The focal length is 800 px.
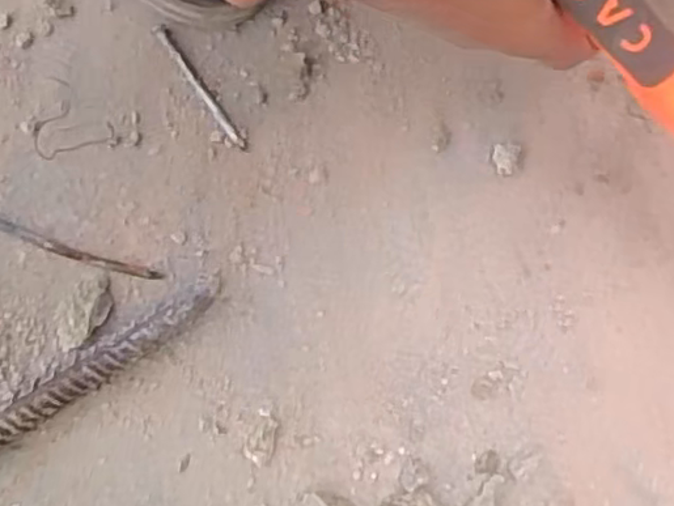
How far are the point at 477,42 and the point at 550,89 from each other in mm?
108

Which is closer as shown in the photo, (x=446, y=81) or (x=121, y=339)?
(x=121, y=339)

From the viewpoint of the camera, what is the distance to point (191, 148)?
0.365 meters

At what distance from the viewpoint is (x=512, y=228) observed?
0.367 metres

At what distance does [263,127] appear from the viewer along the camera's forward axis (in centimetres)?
36.9

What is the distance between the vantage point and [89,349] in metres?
0.330

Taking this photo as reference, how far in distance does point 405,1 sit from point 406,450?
7.28 inches

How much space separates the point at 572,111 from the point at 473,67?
0.051 meters

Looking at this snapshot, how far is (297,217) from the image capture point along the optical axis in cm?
36.2

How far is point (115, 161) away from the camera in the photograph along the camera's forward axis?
1.186ft

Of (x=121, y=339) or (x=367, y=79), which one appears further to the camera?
(x=367, y=79)

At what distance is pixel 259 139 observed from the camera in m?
0.367

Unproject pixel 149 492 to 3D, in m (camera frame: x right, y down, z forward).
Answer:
(-0.078, 0.098, 0.336)

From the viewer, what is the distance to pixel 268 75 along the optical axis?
373mm

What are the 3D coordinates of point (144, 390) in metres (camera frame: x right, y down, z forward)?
(-0.083, 0.058, 0.342)

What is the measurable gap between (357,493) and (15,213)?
0.633 ft

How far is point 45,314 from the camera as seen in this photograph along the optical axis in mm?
346

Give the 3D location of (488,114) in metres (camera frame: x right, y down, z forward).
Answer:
(0.071, -0.066, 0.374)

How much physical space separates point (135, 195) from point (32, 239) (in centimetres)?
5.0

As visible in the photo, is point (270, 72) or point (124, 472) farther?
point (270, 72)

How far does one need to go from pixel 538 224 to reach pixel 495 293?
3.8cm
